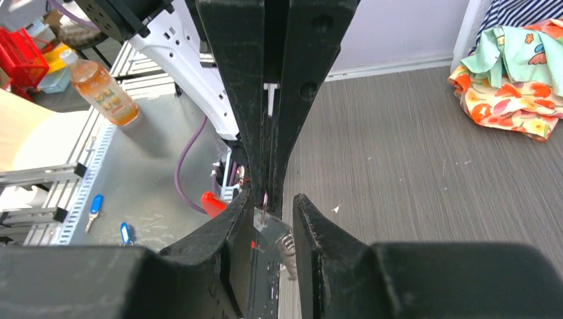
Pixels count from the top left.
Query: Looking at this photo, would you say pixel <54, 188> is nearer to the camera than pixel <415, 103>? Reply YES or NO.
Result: NO.
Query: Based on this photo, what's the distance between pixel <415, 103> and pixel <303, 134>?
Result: About 9.5 inches.
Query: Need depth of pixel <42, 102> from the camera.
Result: About 95.0 inches.
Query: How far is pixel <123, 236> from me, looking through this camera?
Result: About 22.5 inches.
